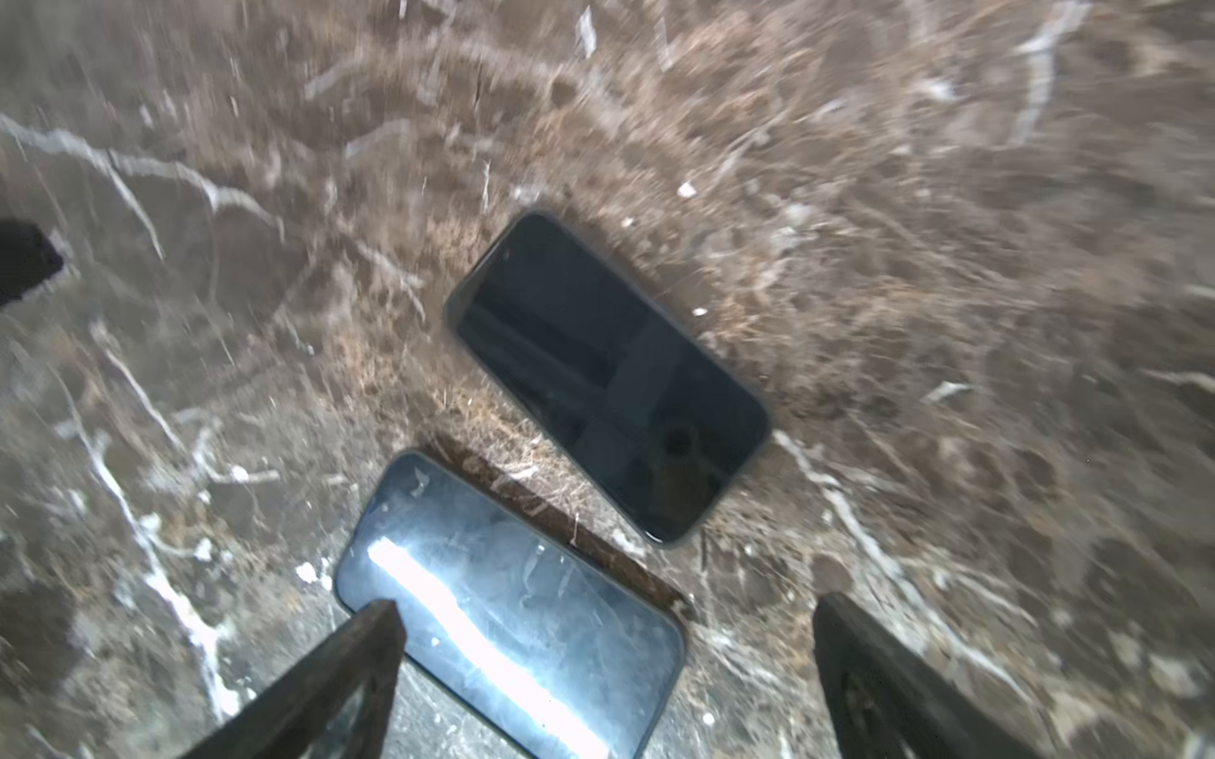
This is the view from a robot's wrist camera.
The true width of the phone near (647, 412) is 7.3 centimeters.
